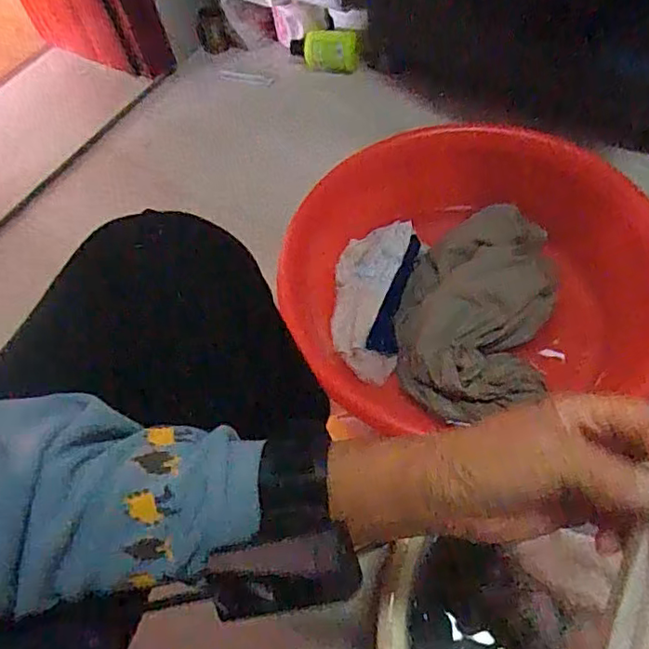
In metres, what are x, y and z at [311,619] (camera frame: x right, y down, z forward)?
(-0.012, 0.351, 0.694)

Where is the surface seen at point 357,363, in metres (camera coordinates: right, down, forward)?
(0.051, 0.054, 0.815)

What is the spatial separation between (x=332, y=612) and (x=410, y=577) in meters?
0.26

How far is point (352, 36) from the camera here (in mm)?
1157

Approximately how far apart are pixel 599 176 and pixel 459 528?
706mm

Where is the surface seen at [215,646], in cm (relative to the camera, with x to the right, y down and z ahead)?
(-12.5, 38.0, 69.7)

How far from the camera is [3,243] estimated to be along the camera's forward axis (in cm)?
110.7

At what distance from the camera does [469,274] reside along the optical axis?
32.34 inches

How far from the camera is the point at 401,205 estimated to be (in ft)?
2.89

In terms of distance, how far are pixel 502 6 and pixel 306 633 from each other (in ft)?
3.48

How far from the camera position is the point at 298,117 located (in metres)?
1.28

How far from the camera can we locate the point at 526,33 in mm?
1048

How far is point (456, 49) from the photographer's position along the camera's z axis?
113.6 cm

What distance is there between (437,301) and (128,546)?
60.0 centimetres

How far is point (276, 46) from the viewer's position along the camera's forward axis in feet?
4.08

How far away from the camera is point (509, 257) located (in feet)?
2.67

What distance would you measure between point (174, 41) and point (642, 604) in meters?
1.31

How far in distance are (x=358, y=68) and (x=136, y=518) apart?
1.11m
